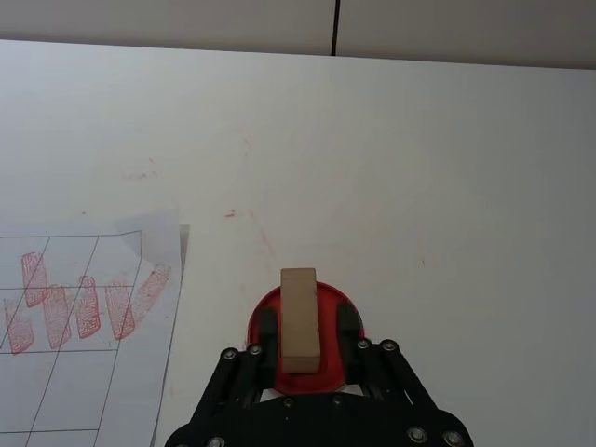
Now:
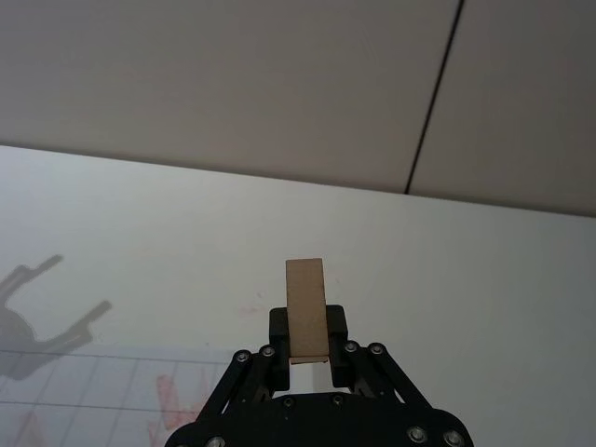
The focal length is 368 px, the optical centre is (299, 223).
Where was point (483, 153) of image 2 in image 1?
out of view
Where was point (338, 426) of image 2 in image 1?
on the gripper
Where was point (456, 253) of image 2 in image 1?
[386, 107]
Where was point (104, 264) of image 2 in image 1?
out of view
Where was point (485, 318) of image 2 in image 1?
[416, 165]
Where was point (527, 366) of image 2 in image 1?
[460, 207]
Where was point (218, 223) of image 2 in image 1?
[106, 96]
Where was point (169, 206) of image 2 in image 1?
[46, 83]
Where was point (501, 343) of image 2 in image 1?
[432, 187]
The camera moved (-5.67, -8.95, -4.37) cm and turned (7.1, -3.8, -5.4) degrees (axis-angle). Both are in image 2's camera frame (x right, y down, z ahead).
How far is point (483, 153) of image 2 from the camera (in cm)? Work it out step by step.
Same point in image 1: out of view, so can't triangulate
Depth: about 41.9 cm
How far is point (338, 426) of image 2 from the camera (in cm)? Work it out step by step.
Same point in image 1: it moves with the camera, so can't triangulate
Depth: about 10.0 cm
